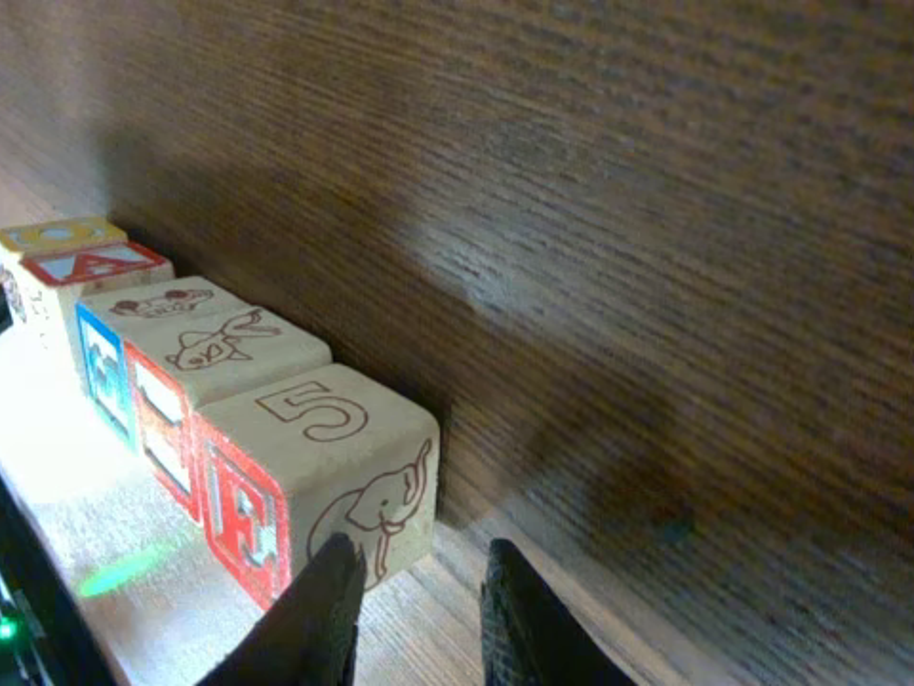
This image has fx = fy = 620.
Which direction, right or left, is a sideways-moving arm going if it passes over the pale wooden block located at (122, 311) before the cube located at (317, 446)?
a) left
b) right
b) right
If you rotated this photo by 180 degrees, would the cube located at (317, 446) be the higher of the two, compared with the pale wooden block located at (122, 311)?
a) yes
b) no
a) yes
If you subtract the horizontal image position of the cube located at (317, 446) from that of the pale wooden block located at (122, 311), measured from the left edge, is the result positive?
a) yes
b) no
b) no
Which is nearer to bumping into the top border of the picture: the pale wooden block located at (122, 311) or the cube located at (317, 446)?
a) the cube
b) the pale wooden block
b) the pale wooden block
